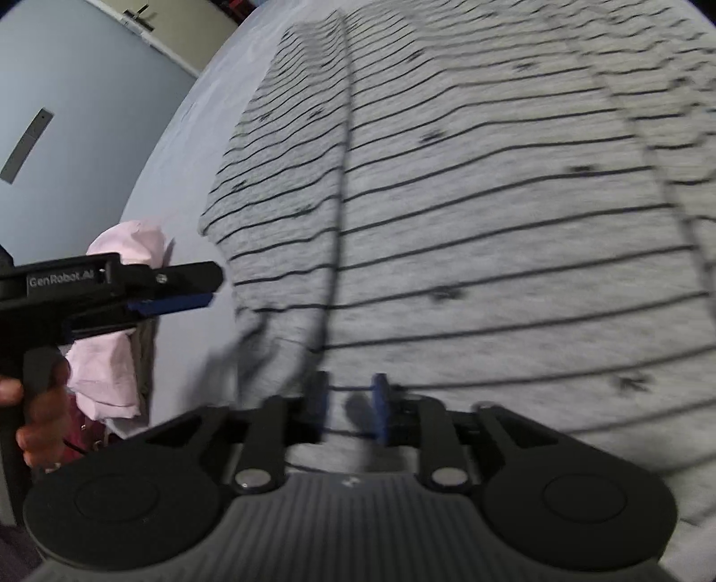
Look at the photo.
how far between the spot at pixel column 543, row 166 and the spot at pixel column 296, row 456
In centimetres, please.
Roughly 22.6 centimetres
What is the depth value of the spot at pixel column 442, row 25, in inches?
Roughly 9.9 inches
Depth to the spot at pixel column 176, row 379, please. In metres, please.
Roughly 0.300 metres
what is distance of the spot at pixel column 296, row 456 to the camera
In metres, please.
Roughly 0.187 metres
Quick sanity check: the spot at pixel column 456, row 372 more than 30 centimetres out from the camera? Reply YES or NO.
NO
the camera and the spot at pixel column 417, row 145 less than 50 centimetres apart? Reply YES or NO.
YES
